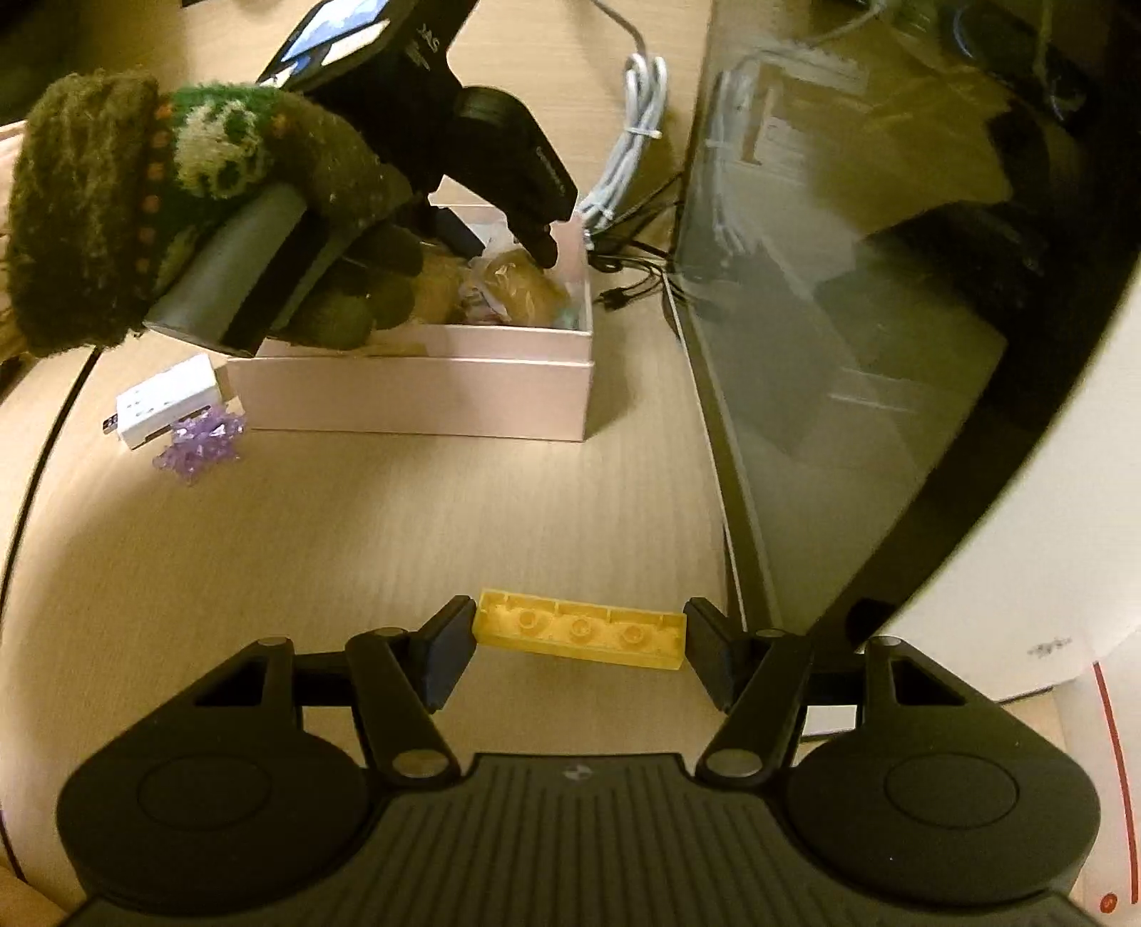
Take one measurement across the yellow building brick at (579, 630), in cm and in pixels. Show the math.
Real span ~ 1.6 cm
Edges: (576, 659), (583, 602)
Apparent span = sqrt((583 - 576)**2 + (659 - 602)**2) = 57 px
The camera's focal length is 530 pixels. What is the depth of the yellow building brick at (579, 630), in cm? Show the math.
Distance from the camera = focal length * real span / apparent span = 530 * 1.6 / 57 = 14.9 cm
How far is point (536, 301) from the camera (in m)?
0.287
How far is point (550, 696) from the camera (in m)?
0.194
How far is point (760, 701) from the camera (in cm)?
7.0
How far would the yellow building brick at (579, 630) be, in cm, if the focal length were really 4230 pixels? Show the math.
Distance from the camera = focal length * real span / apparent span = 4230 * 1.6 / 57 = 118.7 cm
